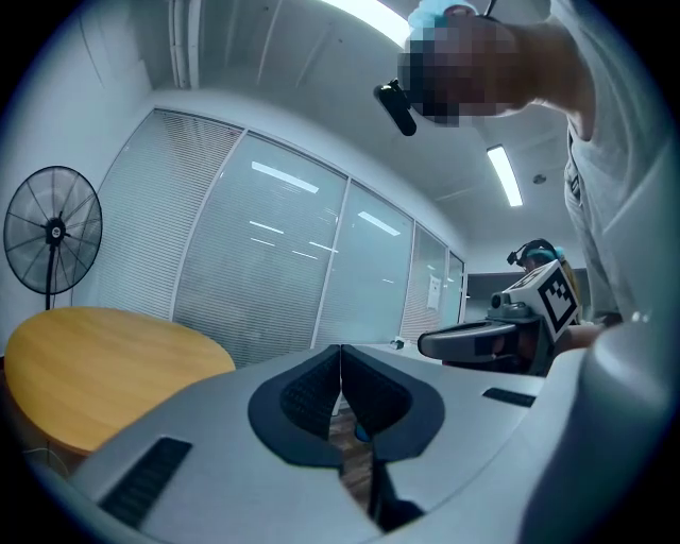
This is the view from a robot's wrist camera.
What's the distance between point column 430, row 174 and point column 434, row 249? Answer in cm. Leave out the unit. 134.2
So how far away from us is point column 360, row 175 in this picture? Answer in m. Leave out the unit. 1.608
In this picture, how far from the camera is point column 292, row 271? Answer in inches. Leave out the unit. 47.7
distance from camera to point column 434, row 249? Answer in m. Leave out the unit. 2.235
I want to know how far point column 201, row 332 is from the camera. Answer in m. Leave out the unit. 0.862
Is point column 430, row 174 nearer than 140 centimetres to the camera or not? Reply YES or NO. NO
